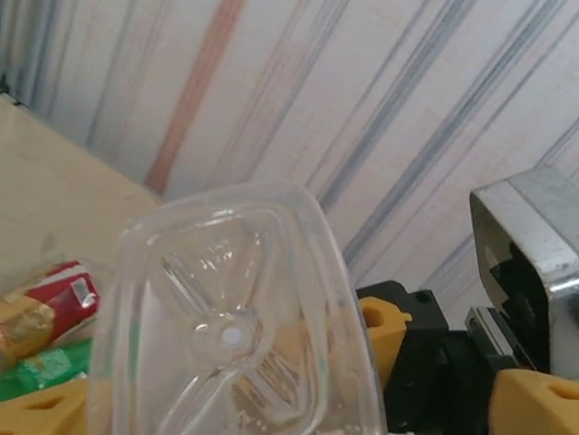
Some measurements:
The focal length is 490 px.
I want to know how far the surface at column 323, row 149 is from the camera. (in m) Approximately 0.632m.
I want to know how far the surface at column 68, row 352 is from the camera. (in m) Approximately 0.410m.
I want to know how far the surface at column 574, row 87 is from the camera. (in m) Approximately 0.515m.
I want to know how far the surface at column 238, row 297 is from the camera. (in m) Approximately 0.084m.
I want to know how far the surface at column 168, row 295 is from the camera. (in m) Approximately 0.084m.
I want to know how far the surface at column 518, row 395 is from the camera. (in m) Approximately 0.079m.
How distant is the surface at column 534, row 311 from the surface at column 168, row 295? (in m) Approximately 0.087m.
